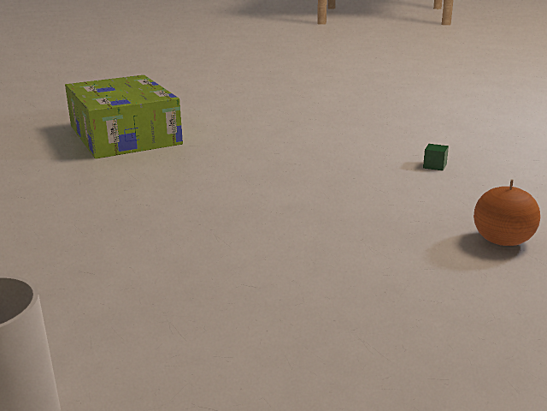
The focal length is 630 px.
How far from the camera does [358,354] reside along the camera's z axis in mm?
477

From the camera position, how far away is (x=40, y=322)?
38.6cm

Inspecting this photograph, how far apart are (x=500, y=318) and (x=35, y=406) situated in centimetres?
36.0

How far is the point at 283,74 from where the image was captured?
4.406ft

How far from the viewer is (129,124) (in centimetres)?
88.2

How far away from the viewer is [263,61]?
1.477 metres

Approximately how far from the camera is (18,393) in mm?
376

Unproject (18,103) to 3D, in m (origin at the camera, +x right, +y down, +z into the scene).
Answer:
(-0.476, -0.190, 1.161)

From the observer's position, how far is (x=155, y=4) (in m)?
2.541

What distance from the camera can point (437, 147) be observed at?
2.708ft

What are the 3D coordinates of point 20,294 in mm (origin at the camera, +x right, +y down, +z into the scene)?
(-165, 58, 407)

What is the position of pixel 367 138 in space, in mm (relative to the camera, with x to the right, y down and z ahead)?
(141, -101, 946)

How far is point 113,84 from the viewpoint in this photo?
98.5cm

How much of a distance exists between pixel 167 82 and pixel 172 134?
1.350 ft

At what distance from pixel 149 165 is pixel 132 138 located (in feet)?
0.218

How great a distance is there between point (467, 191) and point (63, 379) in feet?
1.678
